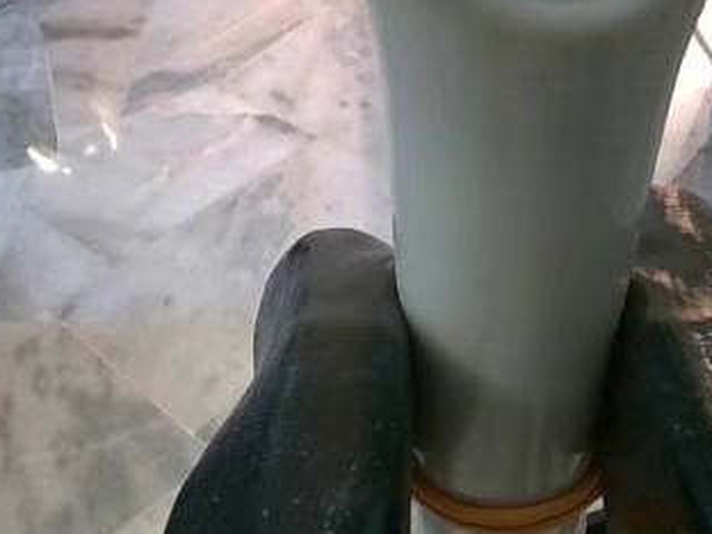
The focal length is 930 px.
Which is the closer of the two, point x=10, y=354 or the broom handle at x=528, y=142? The broom handle at x=528, y=142 is closer.
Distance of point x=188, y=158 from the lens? 1414 millimetres, roughly.
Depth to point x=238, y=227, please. Around 1276 millimetres.
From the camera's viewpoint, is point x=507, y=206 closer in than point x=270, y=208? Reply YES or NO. YES
